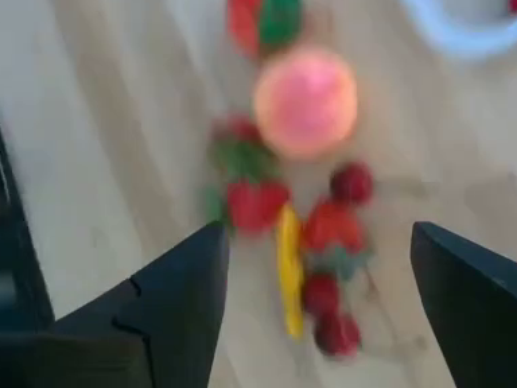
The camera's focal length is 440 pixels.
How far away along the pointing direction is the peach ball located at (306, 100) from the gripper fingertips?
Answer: 0.106 m.
